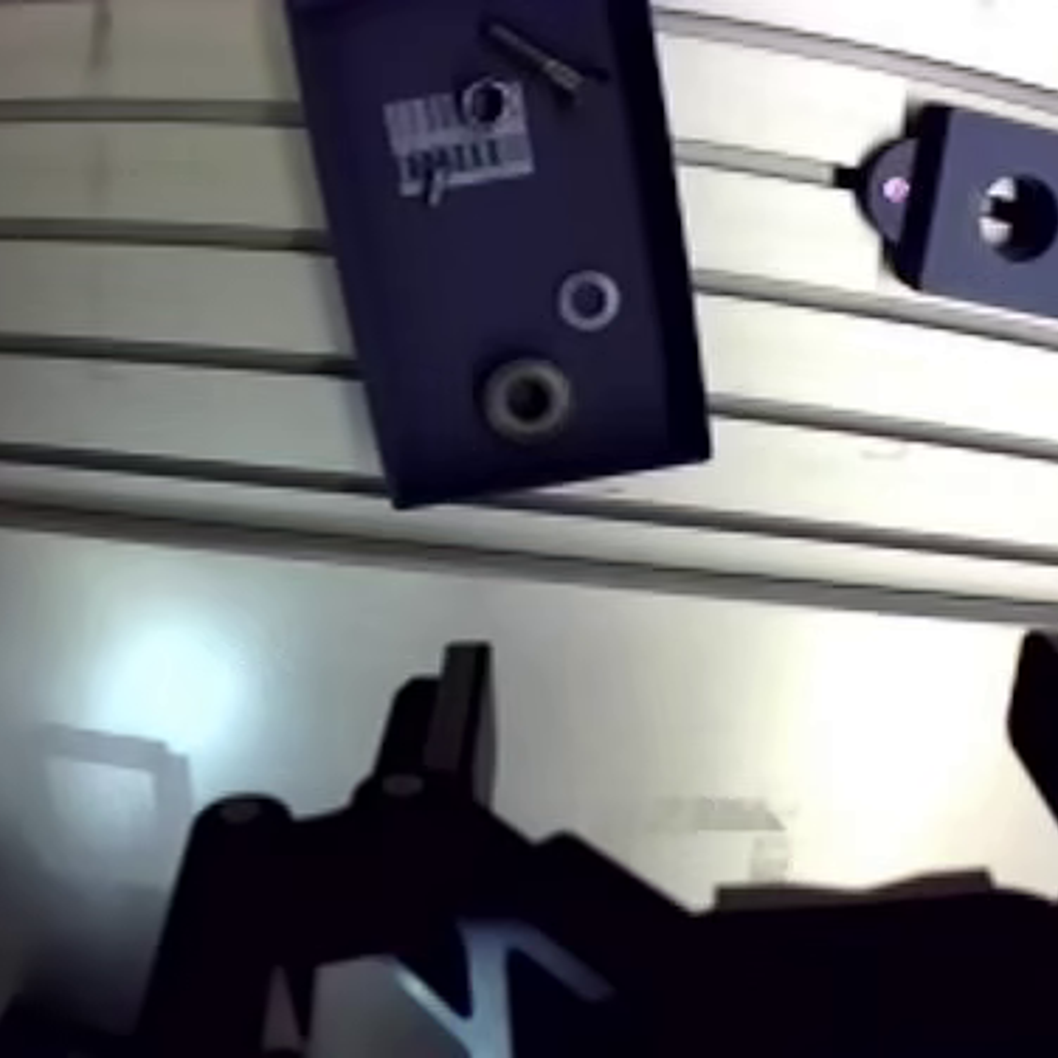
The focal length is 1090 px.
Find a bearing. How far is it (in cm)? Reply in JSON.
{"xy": [530, 398], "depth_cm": 42.2}
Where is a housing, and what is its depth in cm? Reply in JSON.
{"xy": [1005, 220], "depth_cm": 40.4}
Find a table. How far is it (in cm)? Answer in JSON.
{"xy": [85, 308], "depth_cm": 40.7}
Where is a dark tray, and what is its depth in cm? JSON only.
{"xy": [491, 251], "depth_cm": 40.0}
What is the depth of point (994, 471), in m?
0.451
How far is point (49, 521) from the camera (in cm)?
43.8
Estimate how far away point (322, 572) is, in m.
0.446
